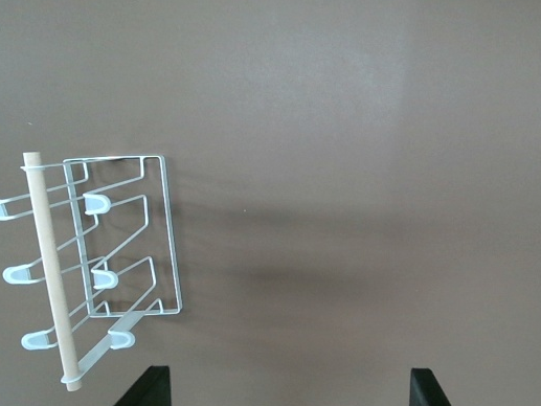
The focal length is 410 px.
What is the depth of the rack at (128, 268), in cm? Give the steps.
True size ≈ 26.6 cm
Edges: (69, 159), (93, 364)
Apparent size = √((93 − 69)² + (364 − 159)²) = 206 px
Distance = focal length × true size ÷ apparent size = 410 × 26.6 ÷ 206 = 52.9 cm
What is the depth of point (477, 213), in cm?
57.0
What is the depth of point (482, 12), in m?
0.51
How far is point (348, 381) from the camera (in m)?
0.63
